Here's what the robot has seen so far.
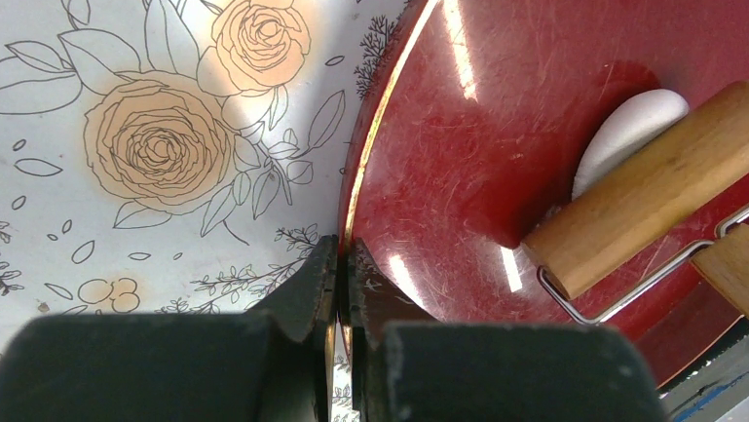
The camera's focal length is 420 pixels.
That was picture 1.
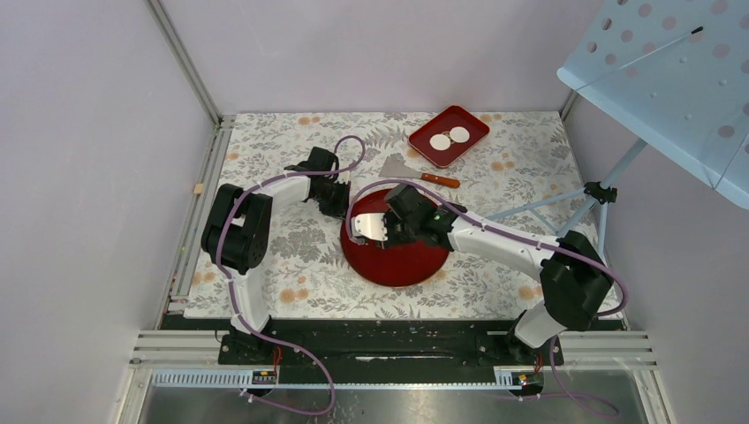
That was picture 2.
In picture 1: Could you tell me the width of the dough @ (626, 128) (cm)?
1.7 centimetres.
